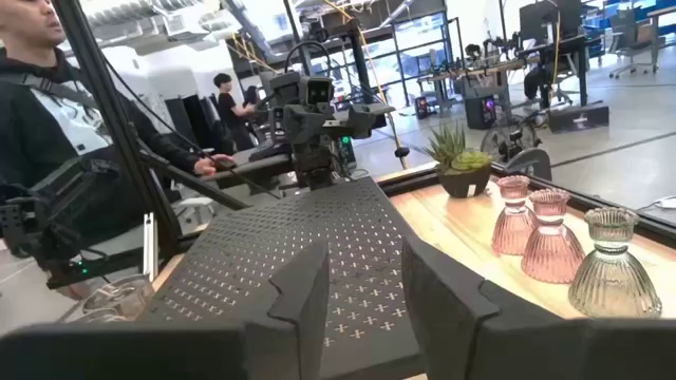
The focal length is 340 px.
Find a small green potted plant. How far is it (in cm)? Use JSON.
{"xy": [463, 168], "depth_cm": 64.3}
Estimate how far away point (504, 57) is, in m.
4.45
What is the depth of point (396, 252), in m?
0.25
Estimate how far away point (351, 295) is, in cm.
21.5
